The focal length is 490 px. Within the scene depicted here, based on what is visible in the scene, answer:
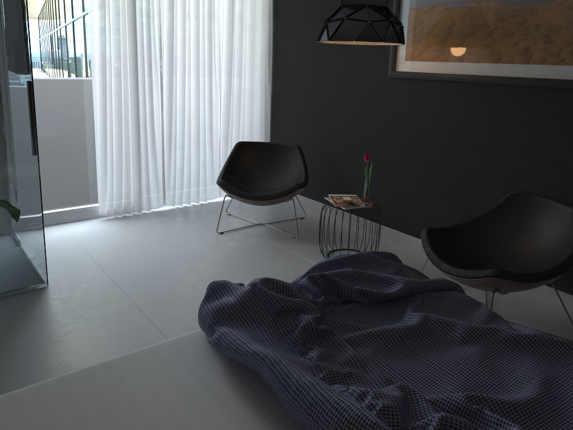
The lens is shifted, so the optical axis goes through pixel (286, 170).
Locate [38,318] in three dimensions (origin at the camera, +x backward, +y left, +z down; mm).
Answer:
(-2733, 1369, 815)

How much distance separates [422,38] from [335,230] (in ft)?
5.70

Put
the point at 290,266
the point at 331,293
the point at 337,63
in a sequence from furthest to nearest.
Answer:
the point at 337,63 → the point at 290,266 → the point at 331,293

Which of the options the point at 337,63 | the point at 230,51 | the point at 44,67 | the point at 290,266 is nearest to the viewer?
the point at 290,266

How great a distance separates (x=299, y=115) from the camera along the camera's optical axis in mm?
4925

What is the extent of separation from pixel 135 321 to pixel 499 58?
276 centimetres

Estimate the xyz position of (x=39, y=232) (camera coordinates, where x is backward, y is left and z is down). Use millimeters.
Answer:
(-3022, 1511, 378)

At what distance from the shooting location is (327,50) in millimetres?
4506

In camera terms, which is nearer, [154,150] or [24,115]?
[24,115]

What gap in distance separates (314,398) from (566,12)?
8.85 feet

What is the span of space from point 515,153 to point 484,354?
196 cm

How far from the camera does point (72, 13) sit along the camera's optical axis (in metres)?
4.05

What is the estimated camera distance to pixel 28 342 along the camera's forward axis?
2.50 metres

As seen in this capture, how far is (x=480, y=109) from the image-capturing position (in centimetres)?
336

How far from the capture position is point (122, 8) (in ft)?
13.7

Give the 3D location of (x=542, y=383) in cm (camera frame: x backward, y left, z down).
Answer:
(-146, -75, 62)

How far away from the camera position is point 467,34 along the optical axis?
11.1 ft

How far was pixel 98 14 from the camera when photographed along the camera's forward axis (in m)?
4.08

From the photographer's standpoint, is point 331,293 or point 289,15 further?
point 289,15

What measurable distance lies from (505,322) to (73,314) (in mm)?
2242

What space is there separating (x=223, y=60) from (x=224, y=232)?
5.78 ft

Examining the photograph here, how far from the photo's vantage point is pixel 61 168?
423cm

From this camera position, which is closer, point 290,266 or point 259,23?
point 290,266
